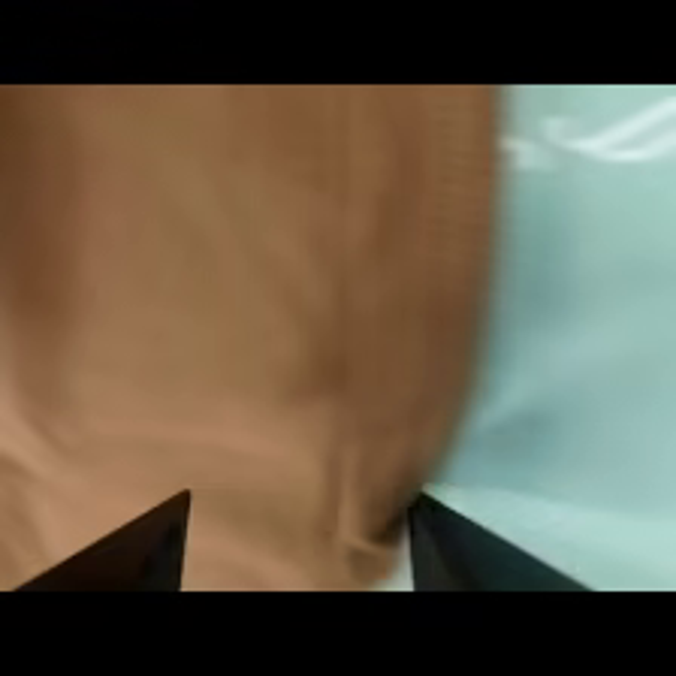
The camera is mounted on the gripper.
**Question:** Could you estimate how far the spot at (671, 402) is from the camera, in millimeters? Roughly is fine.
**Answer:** I'd say 136 millimeters.

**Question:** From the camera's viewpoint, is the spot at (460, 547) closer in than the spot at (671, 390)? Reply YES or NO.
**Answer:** NO.

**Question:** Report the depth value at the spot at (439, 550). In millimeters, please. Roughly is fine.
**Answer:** About 165 millimeters from the camera.

